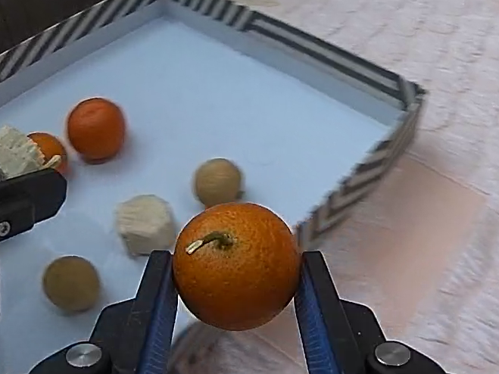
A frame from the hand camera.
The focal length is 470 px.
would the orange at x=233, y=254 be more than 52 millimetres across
no
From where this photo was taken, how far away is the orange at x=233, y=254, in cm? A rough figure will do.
10
